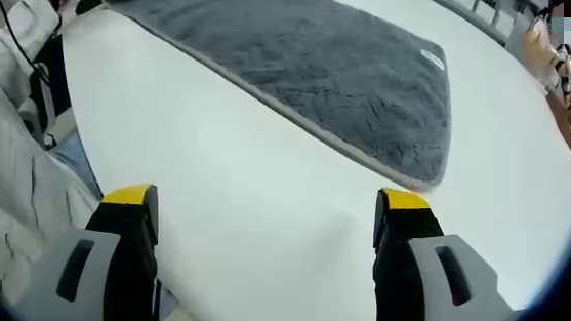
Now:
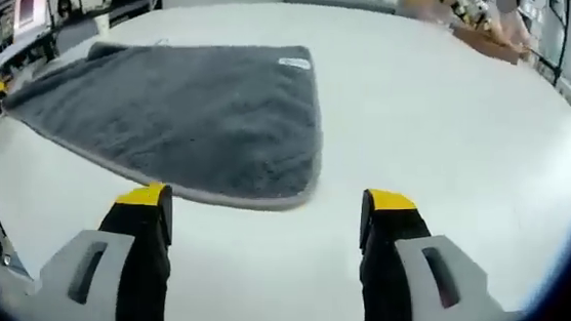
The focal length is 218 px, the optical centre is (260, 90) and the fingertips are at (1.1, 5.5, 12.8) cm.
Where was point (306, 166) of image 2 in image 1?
[438, 160]
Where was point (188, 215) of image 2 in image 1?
[342, 169]
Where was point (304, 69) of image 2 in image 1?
[440, 69]
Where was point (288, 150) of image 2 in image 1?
[429, 140]
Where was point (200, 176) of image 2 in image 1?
[357, 135]
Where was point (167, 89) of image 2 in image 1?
[316, 35]
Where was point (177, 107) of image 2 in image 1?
[329, 56]
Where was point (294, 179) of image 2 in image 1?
[429, 168]
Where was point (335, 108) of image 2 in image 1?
[460, 118]
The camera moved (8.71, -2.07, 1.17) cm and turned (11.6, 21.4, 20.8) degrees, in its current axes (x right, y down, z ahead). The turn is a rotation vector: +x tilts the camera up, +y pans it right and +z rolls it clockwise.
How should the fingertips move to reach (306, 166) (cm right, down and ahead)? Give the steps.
Match in image 1: (438, 160)
Lens distortion: too large to triangulate
Estimated depth ~ 18.6 cm
Right of the camera ~ 4.2 cm
Down from the camera ~ 6.8 cm
Offset = (right, down, depth) - fingertips = (4.2, 6.8, 18.6) - (1.1, 5.5, 12.8) = (3.1, 1.3, 5.8) cm
Would the fingertips close on that exact spot? no
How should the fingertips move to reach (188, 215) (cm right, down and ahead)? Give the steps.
Match in image 1: (342, 169)
Lens distortion: too large to triangulate
Estimated depth ~ 14.8 cm
Right of the camera ~ -5.9 cm
Down from the camera ~ 10.1 cm
Offset = (right, down, depth) - fingertips = (-5.9, 10.1, 14.8) - (1.1, 5.5, 12.8) = (-7.0, 4.6, 2.0) cm
Would the fingertips close on that exact spot? no
